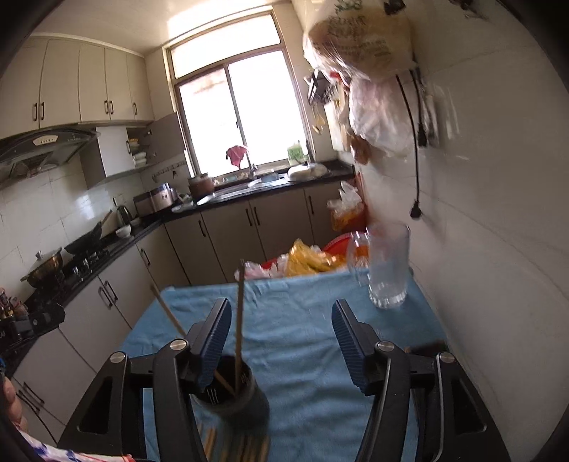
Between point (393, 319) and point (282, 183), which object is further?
point (282, 183)

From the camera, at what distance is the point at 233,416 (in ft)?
0.65

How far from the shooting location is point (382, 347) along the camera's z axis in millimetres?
72

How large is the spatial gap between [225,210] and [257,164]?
72.6cm

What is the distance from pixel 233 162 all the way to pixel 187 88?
1077 mm

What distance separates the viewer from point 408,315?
13.68 inches

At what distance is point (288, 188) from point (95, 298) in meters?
1.33

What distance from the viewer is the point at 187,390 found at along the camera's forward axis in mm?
60

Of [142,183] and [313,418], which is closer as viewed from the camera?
[313,418]

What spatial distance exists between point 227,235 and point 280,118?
45.72 inches

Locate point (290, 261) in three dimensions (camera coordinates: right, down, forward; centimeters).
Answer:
(3.6, 6.1, 86.1)

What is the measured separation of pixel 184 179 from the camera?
193.5 cm

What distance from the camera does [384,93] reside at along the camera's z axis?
1.417ft

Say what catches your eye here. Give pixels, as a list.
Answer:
- holder (231, 400)

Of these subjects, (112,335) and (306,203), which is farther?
(306,203)

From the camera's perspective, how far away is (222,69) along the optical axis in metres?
1.54

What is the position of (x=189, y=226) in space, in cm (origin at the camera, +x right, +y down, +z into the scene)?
(-69.1, -14.7, 154.3)

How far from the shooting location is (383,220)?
3.001 feet
